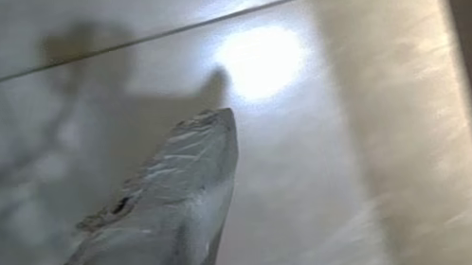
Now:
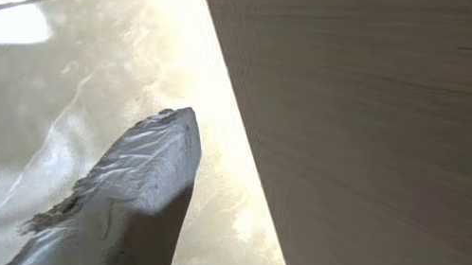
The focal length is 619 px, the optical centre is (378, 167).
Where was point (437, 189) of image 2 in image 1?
out of view
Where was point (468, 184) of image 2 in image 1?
out of view
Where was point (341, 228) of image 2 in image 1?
out of view
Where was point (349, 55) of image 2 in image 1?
out of view
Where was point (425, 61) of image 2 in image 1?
out of view
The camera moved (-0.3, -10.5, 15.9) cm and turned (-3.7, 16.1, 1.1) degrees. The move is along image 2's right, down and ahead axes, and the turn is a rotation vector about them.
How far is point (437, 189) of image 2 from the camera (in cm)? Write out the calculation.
Same point in image 1: out of view, so can't triangulate
Estimated depth ≈ 18.8 cm
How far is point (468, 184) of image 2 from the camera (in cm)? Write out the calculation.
Same point in image 1: out of view, so can't triangulate
Estimated depth ≈ 17.3 cm
